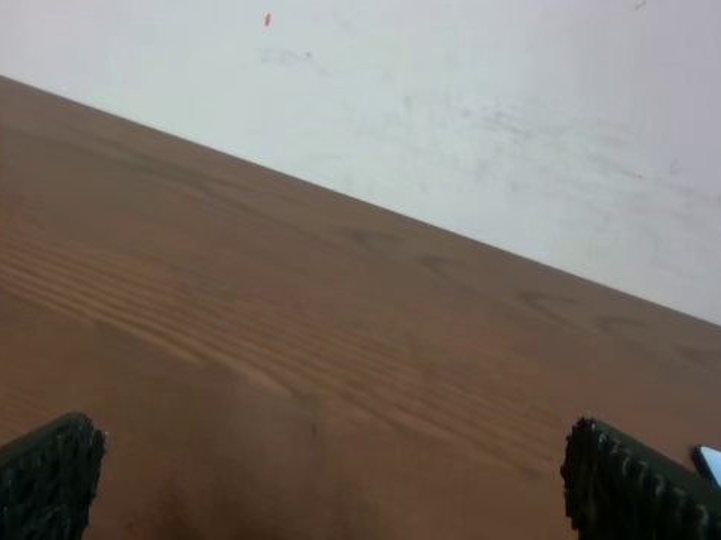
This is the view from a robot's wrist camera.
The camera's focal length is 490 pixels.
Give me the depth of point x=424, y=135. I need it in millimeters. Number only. 569
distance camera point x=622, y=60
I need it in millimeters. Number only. 511
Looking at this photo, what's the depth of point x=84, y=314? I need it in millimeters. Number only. 317
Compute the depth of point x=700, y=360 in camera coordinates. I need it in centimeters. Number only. 54.4
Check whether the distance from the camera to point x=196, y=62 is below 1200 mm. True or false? True.
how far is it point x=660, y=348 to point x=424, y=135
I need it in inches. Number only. 13.7
